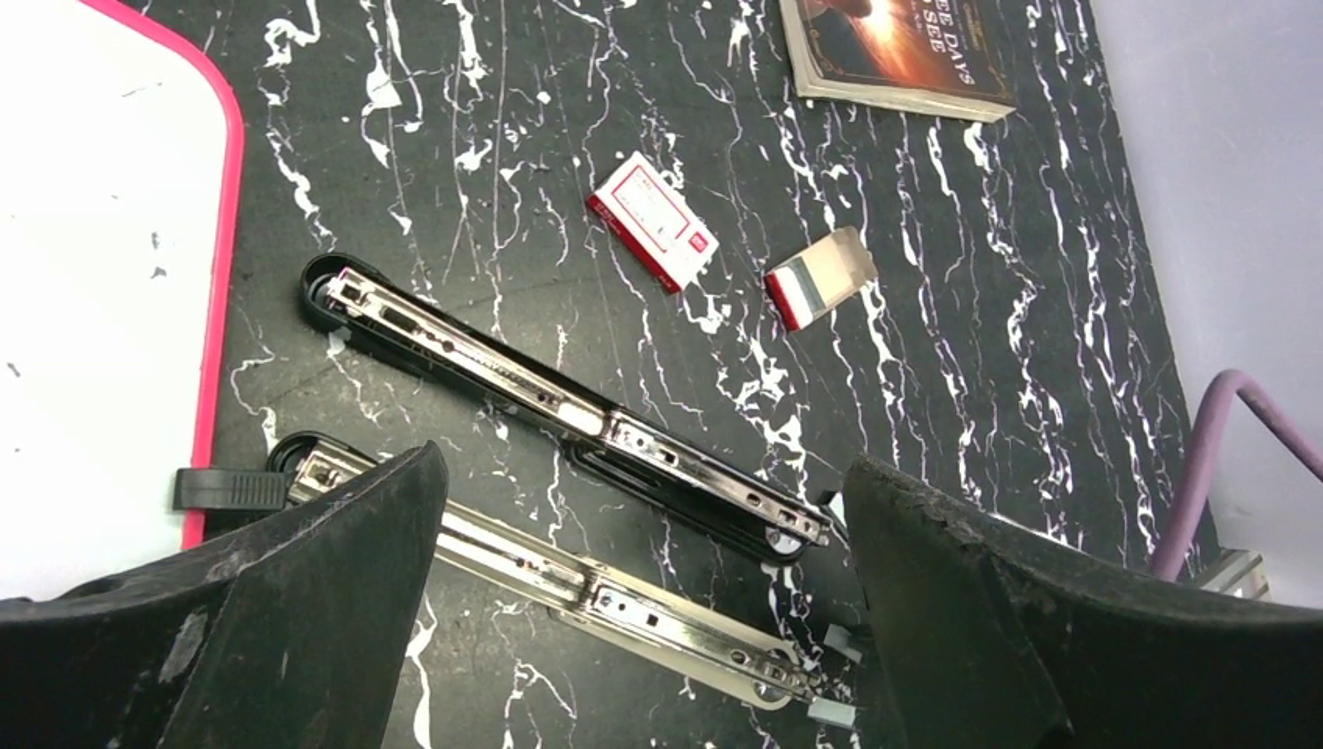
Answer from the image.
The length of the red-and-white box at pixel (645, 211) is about 2.7 inches.
